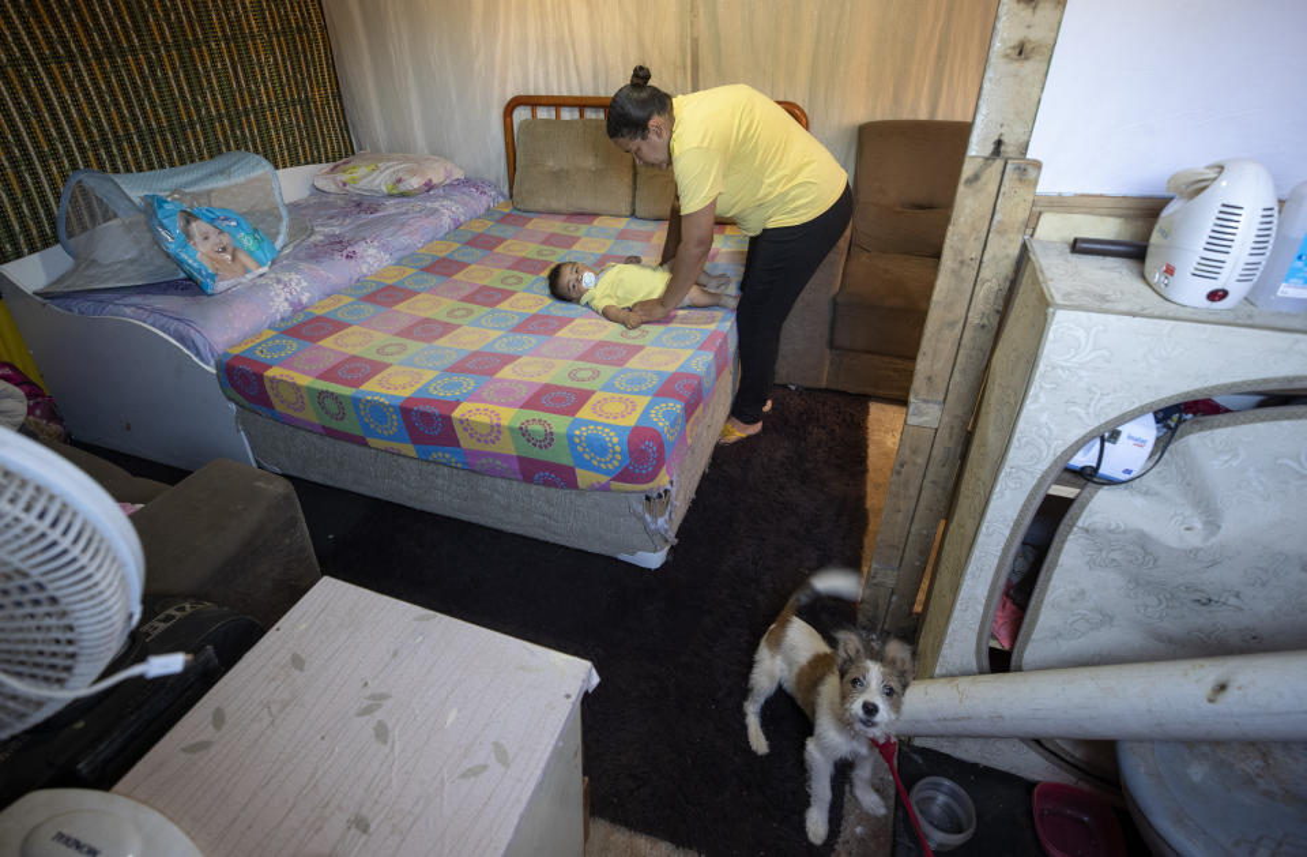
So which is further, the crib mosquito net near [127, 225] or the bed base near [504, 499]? The crib mosquito net
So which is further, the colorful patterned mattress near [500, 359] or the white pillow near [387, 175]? The white pillow
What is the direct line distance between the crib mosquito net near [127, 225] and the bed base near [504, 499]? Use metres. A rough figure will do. ~1.52 metres
